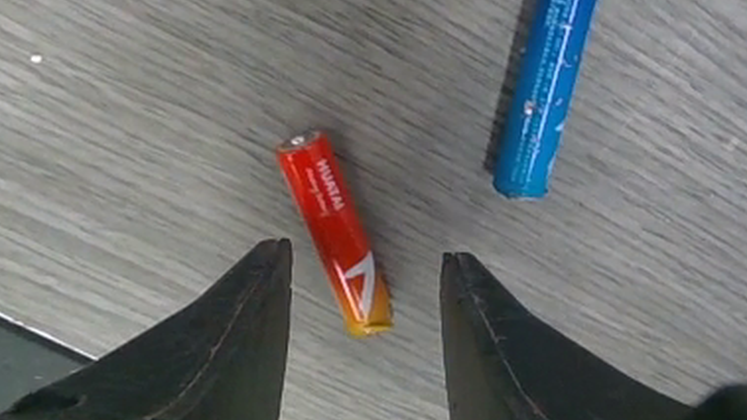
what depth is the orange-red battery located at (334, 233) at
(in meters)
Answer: 0.149 m.
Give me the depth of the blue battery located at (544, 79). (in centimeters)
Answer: 13.8 cm.
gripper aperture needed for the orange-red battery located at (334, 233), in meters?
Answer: 0.010 m.
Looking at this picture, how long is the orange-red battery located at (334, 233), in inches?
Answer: 1.7 in.
